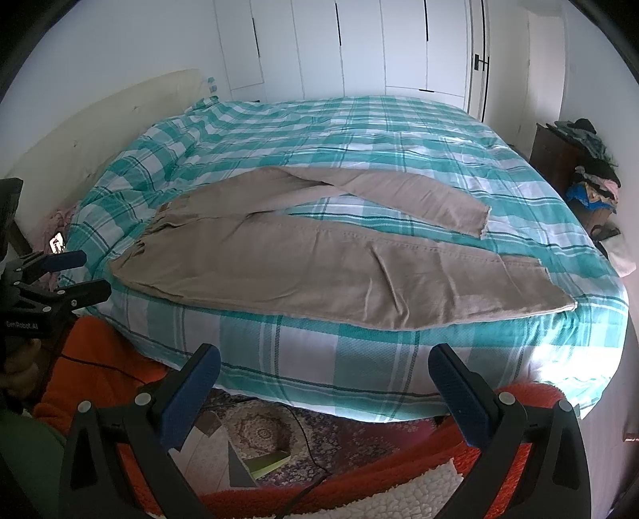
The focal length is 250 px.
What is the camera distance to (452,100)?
1.689m

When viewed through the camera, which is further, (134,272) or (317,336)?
(134,272)

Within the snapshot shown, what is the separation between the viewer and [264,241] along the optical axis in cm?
45.4

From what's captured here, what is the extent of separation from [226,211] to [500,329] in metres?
0.580

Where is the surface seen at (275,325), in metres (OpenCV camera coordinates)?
(-0.064, 0.069, 0.317)

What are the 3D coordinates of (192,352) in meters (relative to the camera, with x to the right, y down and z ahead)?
(-0.216, 0.130, 0.350)

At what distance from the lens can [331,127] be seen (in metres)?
0.899

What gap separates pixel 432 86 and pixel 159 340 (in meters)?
2.634

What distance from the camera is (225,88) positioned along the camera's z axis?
6.145 ft

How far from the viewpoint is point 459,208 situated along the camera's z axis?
1.544 ft

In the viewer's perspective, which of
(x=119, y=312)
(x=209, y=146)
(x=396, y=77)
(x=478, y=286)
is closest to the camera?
(x=478, y=286)

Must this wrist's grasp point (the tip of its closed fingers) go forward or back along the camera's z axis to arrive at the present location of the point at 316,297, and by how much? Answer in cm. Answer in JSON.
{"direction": "forward", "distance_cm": 19.7}

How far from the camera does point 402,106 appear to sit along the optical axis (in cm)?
113.8

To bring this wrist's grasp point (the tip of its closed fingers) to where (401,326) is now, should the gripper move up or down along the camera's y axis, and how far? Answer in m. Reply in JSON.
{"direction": "down", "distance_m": 0.028}

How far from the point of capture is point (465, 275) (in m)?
0.340

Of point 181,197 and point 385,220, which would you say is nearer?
point 385,220

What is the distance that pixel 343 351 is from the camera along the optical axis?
0.969ft

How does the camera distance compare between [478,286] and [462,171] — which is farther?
[462,171]

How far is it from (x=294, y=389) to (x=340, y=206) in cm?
37.2

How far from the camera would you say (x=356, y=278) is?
0.353m

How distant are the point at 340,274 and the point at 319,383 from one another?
16.1cm

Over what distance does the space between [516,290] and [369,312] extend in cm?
24.7

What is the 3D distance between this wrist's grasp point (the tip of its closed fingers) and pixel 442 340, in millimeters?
210

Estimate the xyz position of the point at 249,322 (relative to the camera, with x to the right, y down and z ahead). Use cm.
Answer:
(-10.3, 6.8, 32.4)

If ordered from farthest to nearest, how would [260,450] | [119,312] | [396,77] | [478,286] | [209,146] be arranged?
1. [396,77]
2. [209,146]
3. [260,450]
4. [119,312]
5. [478,286]

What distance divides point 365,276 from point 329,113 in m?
1.105

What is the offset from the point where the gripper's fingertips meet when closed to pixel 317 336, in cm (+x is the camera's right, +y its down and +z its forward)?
(-0.9, 4.2, 17.4)
